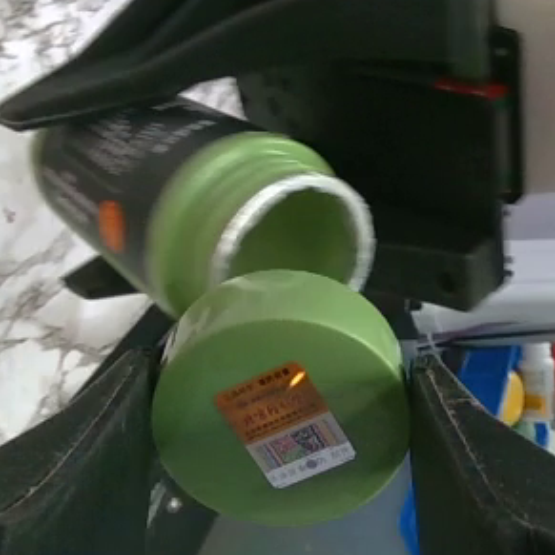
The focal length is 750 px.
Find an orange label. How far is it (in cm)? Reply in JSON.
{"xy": [277, 399], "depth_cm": 13.7}
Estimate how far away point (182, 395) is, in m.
0.14
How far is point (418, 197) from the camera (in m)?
0.22
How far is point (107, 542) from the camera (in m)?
0.10
